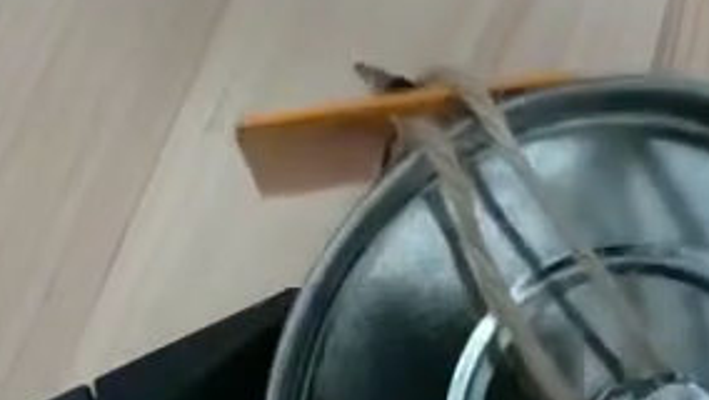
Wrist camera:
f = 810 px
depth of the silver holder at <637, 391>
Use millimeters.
Close to 82 millimeters.
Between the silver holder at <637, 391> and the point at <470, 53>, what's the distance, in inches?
Close to 4.5 inches.
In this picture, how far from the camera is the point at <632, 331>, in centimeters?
It's roughly 8.4 centimeters from the lens.
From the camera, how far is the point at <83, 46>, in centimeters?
Close to 18.8 centimeters.
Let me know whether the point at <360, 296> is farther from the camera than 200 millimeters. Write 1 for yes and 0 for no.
0
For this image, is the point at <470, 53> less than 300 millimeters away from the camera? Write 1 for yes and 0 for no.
1
